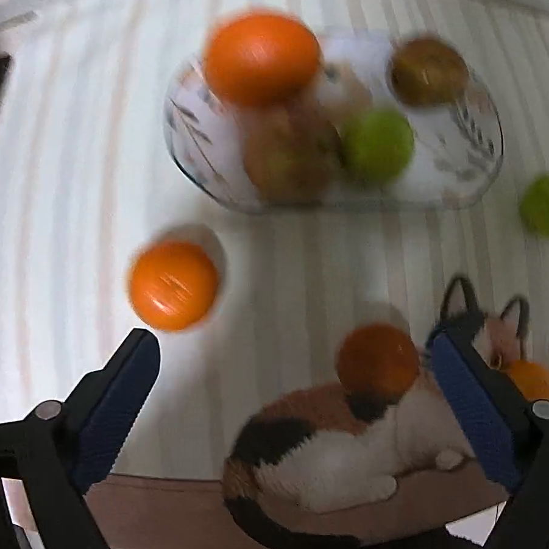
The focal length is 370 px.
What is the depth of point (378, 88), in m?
0.305
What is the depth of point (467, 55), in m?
0.335
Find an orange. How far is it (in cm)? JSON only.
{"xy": [262, 56], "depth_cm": 23.1}
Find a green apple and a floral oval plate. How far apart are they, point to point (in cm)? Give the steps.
Green apple: at (377, 139), depth ≈ 24.2 cm
Floral oval plate: at (459, 153), depth ≈ 29.5 cm
Difference in the image plane ≈ 8.7 cm
Depth difference = 29.5 - 24.2 = 5.3 cm
Distance = √(difference in the image plane² + depth difference²) = √(8.7² + 5.3²) = 10.2 cm
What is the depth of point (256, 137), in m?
0.230
